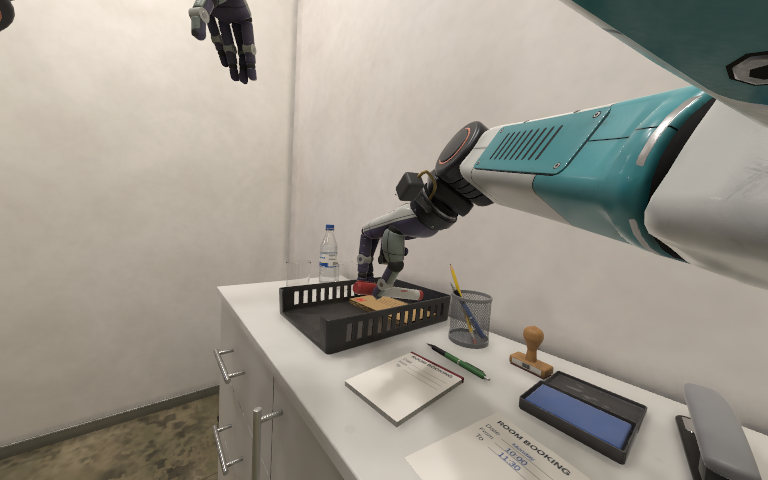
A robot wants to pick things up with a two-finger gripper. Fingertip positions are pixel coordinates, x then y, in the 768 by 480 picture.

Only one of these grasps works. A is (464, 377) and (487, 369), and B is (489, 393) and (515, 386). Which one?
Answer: A

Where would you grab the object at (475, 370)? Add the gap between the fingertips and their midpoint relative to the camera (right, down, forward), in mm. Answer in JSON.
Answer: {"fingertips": [[453, 372], [480, 365]], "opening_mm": 60, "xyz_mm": [140, 215, 459]}

